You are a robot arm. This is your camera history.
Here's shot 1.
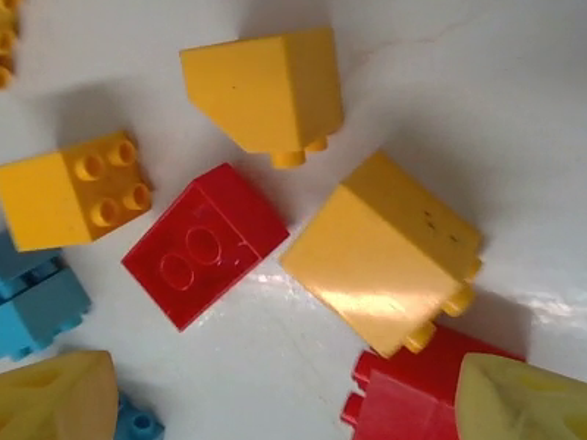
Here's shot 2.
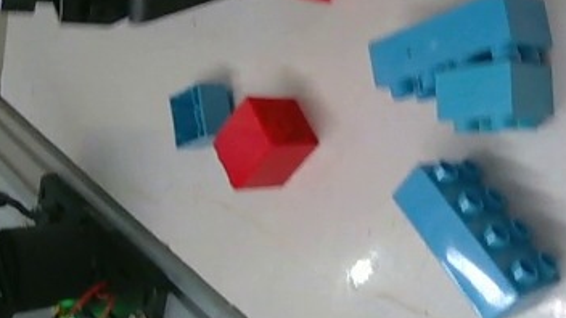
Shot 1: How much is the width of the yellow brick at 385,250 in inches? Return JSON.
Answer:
{"result_in": 1.7}
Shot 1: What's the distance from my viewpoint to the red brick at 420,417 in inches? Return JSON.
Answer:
{"result_in": 5.9}
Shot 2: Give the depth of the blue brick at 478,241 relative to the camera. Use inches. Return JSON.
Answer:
{"result_in": 8.9}
